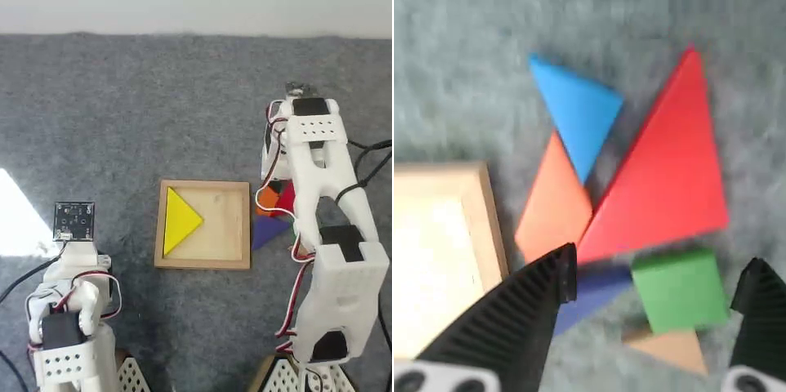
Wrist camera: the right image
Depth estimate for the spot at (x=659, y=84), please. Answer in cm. 12.9 cm
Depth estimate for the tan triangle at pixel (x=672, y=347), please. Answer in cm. 18.0 cm
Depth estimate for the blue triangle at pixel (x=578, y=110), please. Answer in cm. 12.7 cm
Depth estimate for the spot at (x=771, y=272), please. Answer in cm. 11.0 cm
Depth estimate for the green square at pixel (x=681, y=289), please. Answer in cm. 16.2 cm
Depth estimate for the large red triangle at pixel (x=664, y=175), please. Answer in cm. 13.7 cm
